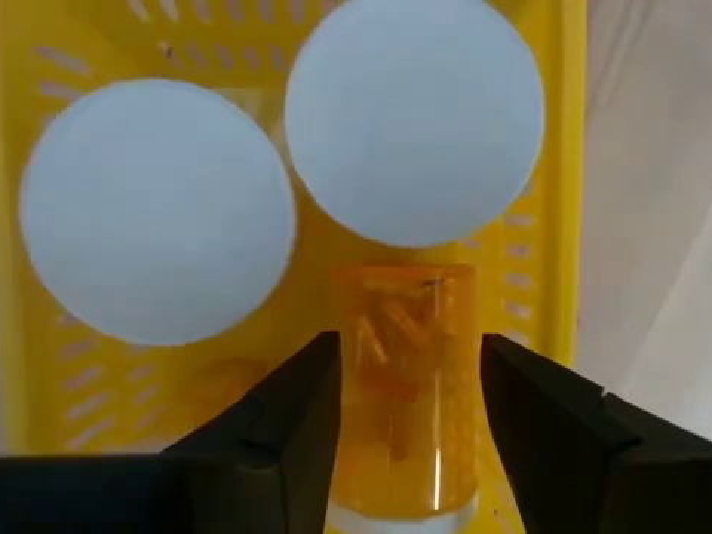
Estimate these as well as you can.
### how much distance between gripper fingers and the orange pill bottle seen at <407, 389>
0.4 inches.

